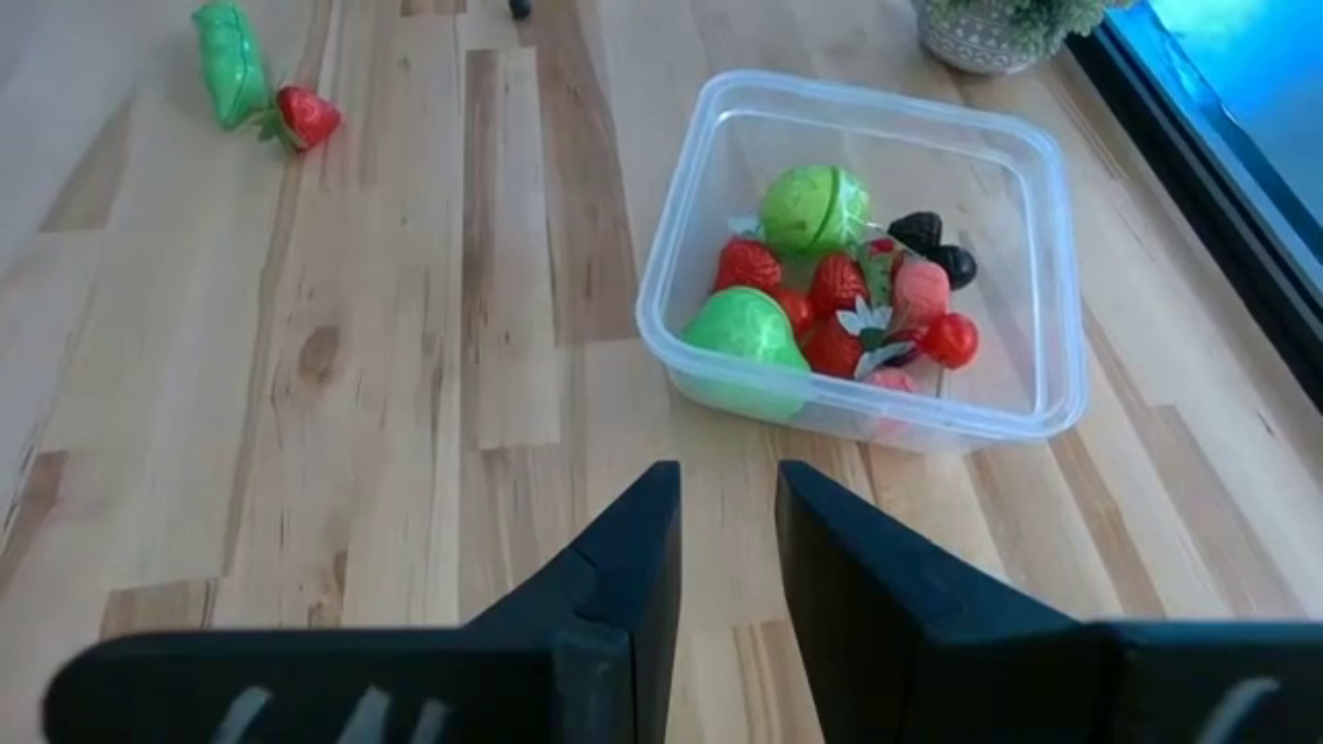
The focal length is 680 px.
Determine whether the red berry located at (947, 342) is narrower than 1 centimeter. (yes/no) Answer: No
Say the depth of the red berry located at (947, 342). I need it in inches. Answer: Approx. 12.2 inches
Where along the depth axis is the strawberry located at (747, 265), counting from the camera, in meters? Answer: Approx. 0.320 meters
